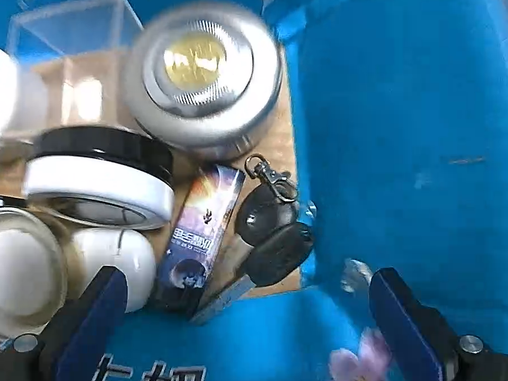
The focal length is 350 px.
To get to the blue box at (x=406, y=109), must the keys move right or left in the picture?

right

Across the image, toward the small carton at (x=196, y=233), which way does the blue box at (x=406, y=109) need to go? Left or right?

left

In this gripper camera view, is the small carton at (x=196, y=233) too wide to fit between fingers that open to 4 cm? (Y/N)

N

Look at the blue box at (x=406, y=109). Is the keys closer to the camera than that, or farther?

farther

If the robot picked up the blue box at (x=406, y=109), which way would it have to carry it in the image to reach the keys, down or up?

down

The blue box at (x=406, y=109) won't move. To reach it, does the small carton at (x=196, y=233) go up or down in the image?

up

